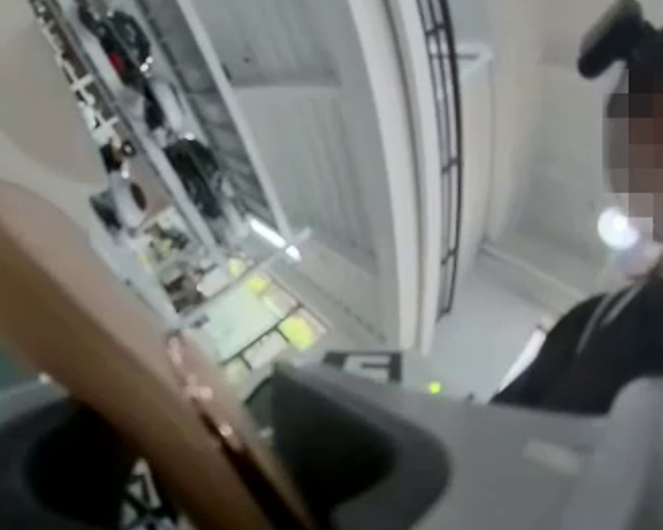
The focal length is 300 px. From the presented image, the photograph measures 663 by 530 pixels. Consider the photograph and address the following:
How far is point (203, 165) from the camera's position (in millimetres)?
1263

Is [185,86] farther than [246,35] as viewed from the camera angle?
No

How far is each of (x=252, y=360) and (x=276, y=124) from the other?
11.942 ft

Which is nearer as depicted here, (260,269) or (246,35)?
(260,269)

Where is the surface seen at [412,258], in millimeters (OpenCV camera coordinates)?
(700, -45, 2805)

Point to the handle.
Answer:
(106, 348)

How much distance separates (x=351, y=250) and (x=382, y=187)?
51.67 inches

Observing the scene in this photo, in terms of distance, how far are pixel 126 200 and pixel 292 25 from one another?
1.751m

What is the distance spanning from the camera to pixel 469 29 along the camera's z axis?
391.3cm

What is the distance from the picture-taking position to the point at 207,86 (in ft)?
3.928

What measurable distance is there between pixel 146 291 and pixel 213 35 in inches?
105.27

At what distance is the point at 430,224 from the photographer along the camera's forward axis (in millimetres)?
2542

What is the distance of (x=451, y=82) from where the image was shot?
8.279 feet

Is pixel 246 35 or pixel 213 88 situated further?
pixel 246 35

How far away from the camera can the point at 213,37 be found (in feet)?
7.843

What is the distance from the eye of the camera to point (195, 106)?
1.505 metres

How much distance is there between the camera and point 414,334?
12.392ft

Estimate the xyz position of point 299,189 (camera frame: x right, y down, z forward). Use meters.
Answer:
(-0.345, -0.858, 3.491)
